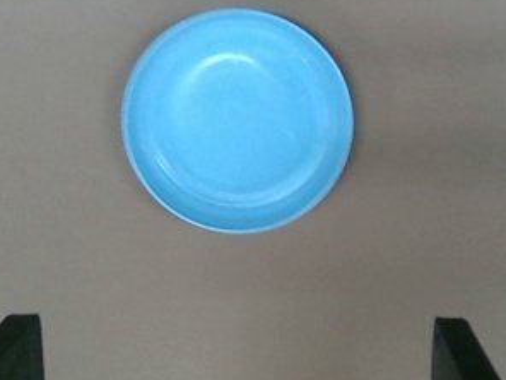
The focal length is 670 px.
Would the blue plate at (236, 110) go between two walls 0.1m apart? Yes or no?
No.

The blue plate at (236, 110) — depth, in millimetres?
597

